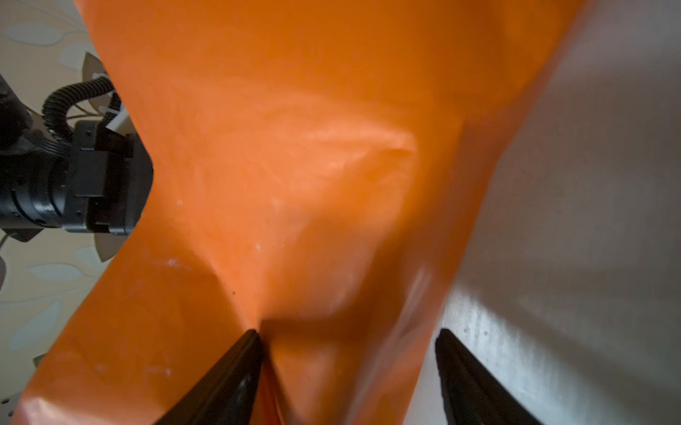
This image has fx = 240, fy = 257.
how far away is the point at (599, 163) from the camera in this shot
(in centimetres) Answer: 8.3 cm
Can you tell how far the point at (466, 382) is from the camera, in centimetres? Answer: 7.2 cm
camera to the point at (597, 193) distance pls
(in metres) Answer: 0.083 m
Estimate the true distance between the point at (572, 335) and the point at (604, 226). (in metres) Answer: 0.040 m
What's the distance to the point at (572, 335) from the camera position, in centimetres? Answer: 9.0 cm
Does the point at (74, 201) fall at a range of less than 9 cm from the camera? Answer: no
